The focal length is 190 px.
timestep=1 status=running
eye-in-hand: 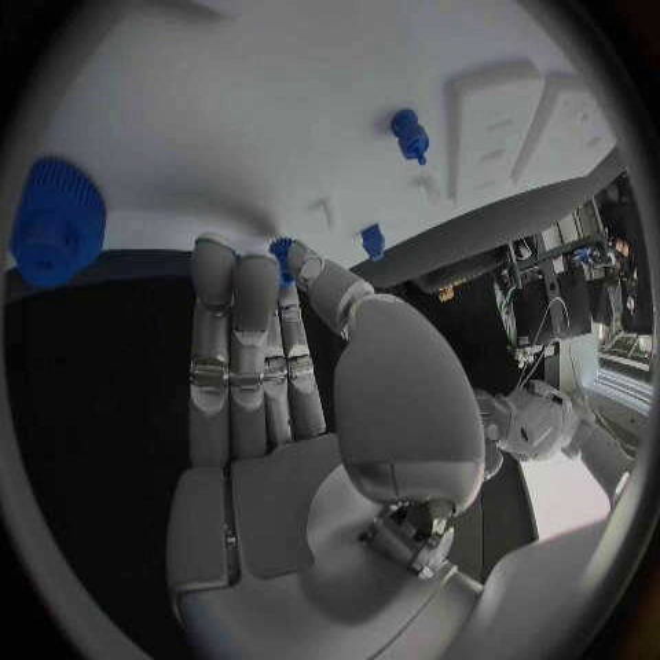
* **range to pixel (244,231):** 117 mm
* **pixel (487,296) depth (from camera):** 2093 mm
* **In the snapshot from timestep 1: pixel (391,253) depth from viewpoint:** 284 mm
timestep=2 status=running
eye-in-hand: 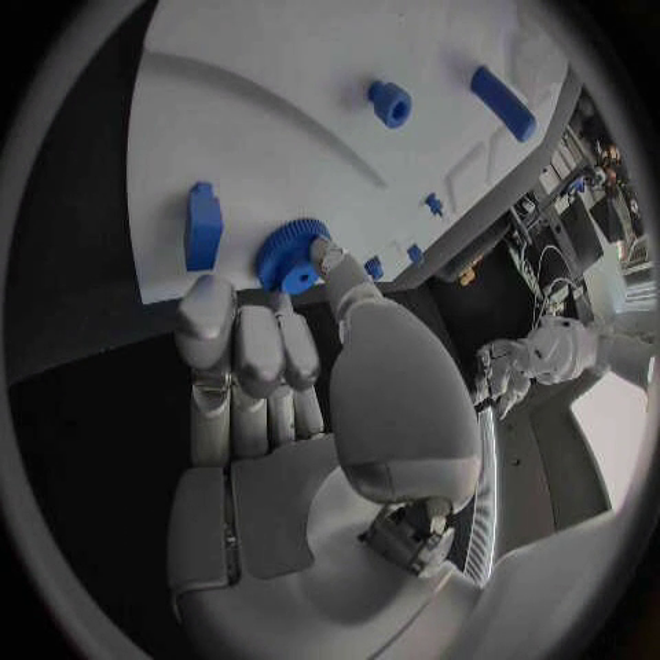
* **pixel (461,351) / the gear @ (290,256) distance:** 3264 mm
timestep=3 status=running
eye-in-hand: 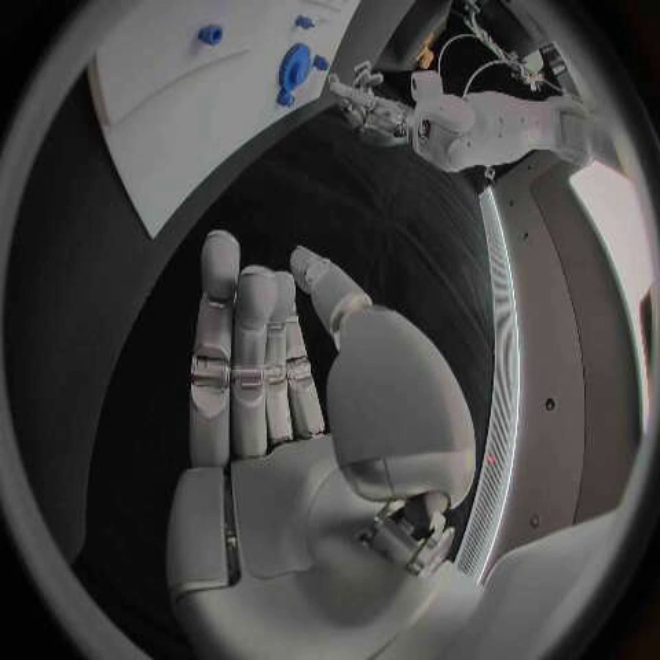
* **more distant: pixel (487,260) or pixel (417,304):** Pixel (487,260)
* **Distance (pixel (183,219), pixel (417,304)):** 968 mm
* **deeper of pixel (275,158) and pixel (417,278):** Pixel (417,278)
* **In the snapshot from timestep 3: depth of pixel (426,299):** 928 mm
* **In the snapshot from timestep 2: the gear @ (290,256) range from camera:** 123 mm
